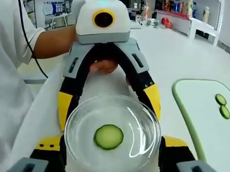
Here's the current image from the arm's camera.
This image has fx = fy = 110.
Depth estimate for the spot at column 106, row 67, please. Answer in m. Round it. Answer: 0.19 m
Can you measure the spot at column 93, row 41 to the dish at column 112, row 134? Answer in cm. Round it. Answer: 13 cm
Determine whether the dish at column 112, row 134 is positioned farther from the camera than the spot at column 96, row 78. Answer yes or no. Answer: no
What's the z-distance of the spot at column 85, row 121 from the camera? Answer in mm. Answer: 135 mm
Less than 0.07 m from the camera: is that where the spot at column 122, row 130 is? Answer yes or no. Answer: no
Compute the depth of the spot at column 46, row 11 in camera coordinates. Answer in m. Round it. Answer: 4.11 m
